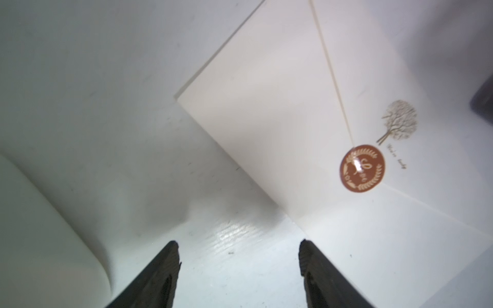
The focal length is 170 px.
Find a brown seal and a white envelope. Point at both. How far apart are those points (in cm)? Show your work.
Brown seal: at (363, 162), depth: about 10.7 cm
White envelope: at (399, 240), depth: about 11.8 cm
Difference in the image plane: about 6.0 cm
Depth difference = 11.8 - 10.7 = 1.1 cm
Total distance = sqrt(difference in the image plane^2 + depth difference^2) = sqrt(6.0^2 + 1.1^2) = 6.1 cm
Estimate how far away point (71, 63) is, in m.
0.09
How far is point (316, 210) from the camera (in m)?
0.11
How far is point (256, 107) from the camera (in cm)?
9.9
